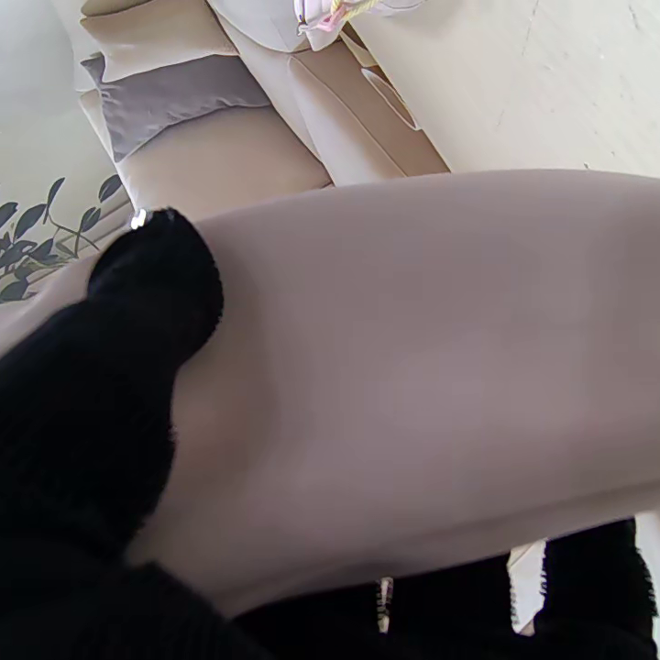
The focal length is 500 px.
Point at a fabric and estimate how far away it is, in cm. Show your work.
Location: (170, 94)
Opposite edges: (103, 110), (240, 59)
Apparent size = √((240 − 103)² + (110 − 59)²) = 146 px
True size ≈ 18.8 cm
Distance from the camera = focal length × true size ÷ apparent size = 500 × 18.8 ÷ 146 = 64.4 cm
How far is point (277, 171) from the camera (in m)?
0.547
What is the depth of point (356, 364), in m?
0.099
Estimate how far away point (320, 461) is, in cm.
9.1
